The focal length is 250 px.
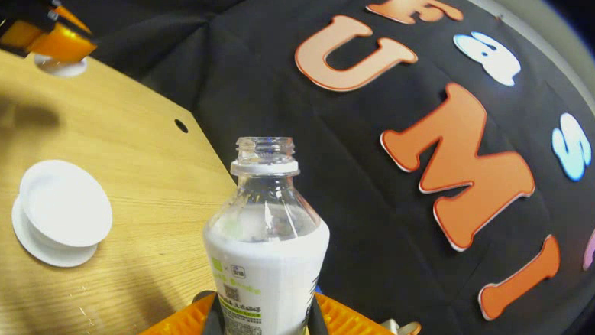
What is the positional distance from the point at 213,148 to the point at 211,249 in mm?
650

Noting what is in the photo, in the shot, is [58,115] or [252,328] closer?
[252,328]

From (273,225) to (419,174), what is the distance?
1.648ft

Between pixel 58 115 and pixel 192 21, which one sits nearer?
pixel 58 115

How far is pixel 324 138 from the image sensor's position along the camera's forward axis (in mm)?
590

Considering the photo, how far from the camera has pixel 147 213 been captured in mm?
281

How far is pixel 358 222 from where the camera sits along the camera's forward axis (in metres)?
0.529

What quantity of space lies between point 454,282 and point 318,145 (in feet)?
1.629

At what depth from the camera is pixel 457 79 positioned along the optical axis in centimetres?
52.5

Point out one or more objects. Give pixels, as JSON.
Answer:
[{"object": "teacup", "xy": [66, 203]}, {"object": "water bottle", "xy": [264, 268]}, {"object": "saucer", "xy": [46, 248]}, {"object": "lid", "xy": [59, 66]}]

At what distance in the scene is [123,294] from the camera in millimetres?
154

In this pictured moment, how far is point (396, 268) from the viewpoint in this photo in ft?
1.576

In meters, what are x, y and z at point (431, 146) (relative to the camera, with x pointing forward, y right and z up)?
(0.507, 0.311, 0.061)

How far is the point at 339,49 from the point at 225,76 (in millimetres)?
349

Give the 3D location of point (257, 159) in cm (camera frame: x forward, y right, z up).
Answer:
(9.8, -1.6, 0.4)

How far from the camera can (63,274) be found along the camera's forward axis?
11.2 cm

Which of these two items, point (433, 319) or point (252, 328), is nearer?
point (252, 328)

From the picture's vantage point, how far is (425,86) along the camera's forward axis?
540 mm
